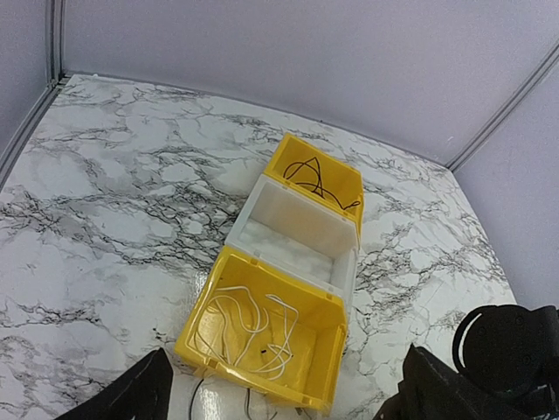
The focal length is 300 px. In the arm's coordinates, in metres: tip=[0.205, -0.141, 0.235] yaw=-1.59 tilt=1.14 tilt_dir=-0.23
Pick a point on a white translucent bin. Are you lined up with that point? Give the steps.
White translucent bin: at (293, 234)
Going straight down, the gripper lands at: (198, 394)
Offset right in the picture ≈ 0.109 m
Offset up in the picture ≈ 0.226 m
Picture right, in the arm's axes = (cos(yaw), sin(yaw)) = (cos(-1.59), sin(-1.59)) = (-0.019, -1.000)
Picture up, in the arm's axes = (-sin(yaw), cos(yaw)) = (1.000, -0.019)
Move = offset right · picture right + offset up · picture up = 0.109 · (-0.019, -1.000) + 0.226 · (1.000, -0.019) = (0.224, -0.113) m
New position = tip + move = (0.205, -0.141) + (0.224, -0.113) = (0.429, -0.254) m
Distance to move = √(0.224² + (-0.113)²) = 0.251 m
Lined up (within 0.02 m)? 0.251 ≥ 0.02, so no
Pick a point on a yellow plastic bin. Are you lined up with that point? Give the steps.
Yellow plastic bin: at (214, 345)
Going straight down, the gripper lands at: (198, 394)
Offset right in the picture ≈ 0.013 m
Offset up in the picture ≈ 0.057 m
Picture right, in the arm's axes = (cos(yaw), sin(yaw)) = (cos(-1.59), sin(-1.59)) = (-0.019, -1.000)
Picture up, in the arm's axes = (-sin(yaw), cos(yaw)) = (1.000, -0.019)
Move = offset right · picture right + offset up · picture up = 0.013 · (-0.019, -1.000) + 0.057 · (1.000, -0.019) = (0.057, -0.014) m
New position = tip + move = (0.205, -0.141) + (0.057, -0.014) = (0.262, -0.155) m
Distance to move = √(0.057² + (-0.014)²) = 0.059 m
Lined up (within 0.02 m)? 0.059 ≥ 0.02, so no
